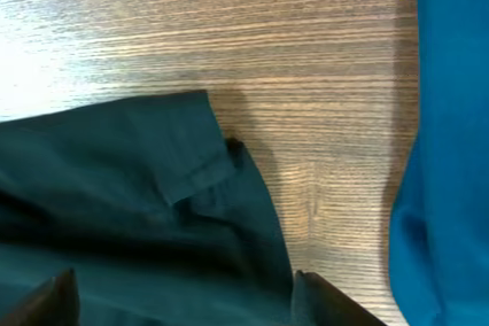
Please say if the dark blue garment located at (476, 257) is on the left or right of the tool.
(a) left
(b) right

b

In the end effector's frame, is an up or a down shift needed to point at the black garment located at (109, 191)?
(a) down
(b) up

a

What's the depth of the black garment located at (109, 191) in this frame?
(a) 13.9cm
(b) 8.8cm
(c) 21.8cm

c

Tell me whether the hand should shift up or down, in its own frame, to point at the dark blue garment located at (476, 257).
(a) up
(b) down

b

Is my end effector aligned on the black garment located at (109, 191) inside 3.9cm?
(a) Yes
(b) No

b

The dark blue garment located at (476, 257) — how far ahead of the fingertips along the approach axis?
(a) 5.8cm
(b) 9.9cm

a

